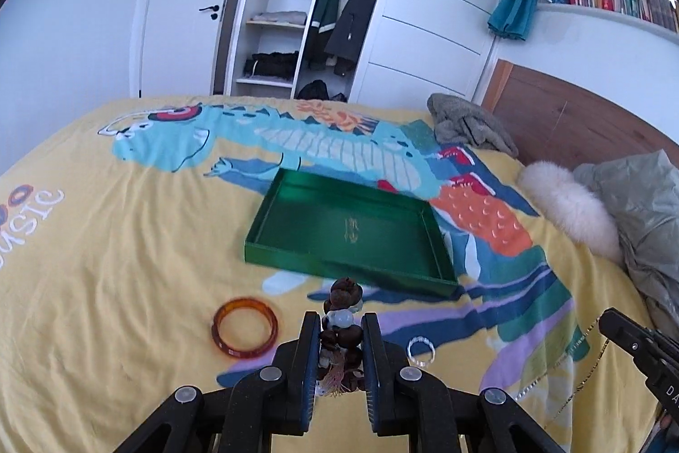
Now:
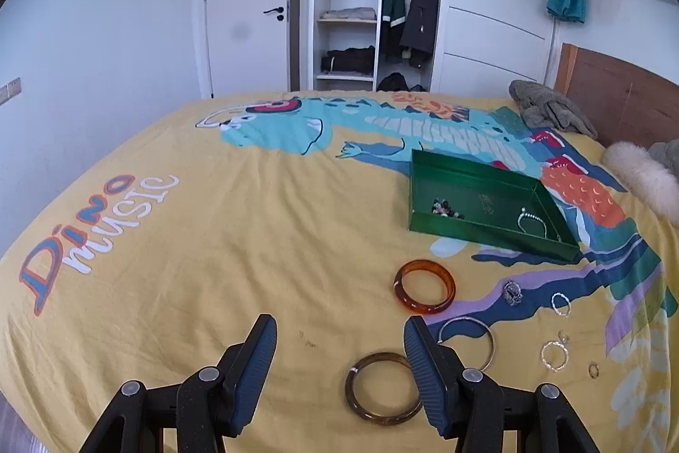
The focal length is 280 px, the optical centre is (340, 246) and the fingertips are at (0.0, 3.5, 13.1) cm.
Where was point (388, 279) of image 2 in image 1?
[208, 318]
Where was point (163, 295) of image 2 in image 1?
[30, 317]
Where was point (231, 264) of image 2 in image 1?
[80, 290]
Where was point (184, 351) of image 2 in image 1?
[40, 371]
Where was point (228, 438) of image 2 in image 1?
[66, 452]
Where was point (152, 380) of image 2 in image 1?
[19, 395]
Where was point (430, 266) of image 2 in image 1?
[256, 304]
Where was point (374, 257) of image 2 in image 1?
[199, 292]
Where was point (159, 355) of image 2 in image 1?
[22, 373]
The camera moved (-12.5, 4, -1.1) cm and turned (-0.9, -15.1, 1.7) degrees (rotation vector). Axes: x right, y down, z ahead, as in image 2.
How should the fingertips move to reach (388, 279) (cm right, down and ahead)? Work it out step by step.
Same point in image 1: (208, 318)
Lens distortion: too large to triangulate
Estimated depth ≈ 32.5 cm
Right of the camera = (x − centre x) × depth / focal length = (388 − 340) × 32.5 / 280 = 5.6 cm
Down from the camera = (y − centre y) × depth / focal length = (279 − 246) × 32.5 / 280 = 3.8 cm
Offset = (right, down, depth) − fingertips = (5.6, 3.8, 32.5) − (0.0, 3.5, 13.1) = (5.6, 0.3, 19.4) cm
Between the fingers? no
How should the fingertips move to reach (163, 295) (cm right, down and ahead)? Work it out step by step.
Same point in image 1: (30, 317)
Lens distortion: too large to triangulate
Estimated depth ≈ 28.0 cm
Right of the camera ≈ -20.9 cm
Down from the camera ≈ 5.7 cm
Offset = (right, down, depth) − fingertips = (-20.9, 5.7, 28.0) − (0.0, 3.5, 13.1) = (-20.9, 2.2, 14.9) cm
Between the fingers? no
